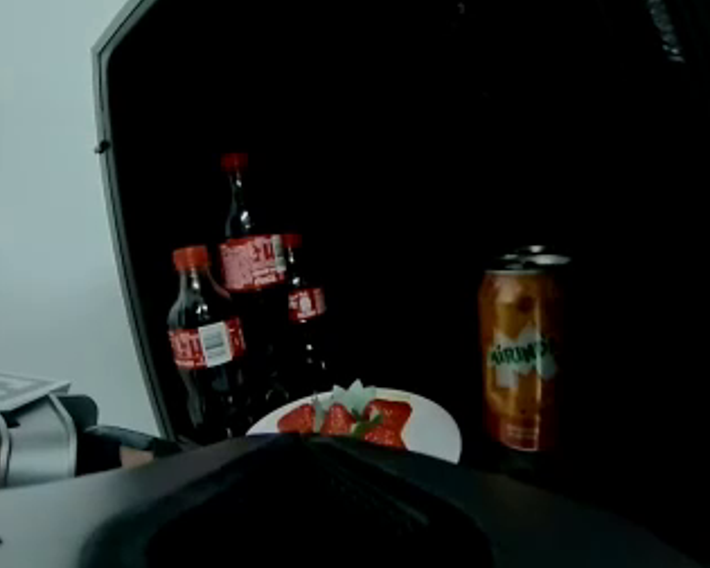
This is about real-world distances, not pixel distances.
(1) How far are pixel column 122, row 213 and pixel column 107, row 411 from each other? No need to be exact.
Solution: About 444 millimeters.
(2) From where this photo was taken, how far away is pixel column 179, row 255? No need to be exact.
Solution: About 242 millimeters.
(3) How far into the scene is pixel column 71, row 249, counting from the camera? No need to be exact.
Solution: About 442 millimeters.
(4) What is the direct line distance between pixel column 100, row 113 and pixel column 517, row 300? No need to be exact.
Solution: About 348 millimeters.
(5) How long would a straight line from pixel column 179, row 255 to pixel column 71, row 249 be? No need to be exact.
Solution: About 383 millimeters.
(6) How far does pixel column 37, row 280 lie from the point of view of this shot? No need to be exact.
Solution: About 398 millimeters.
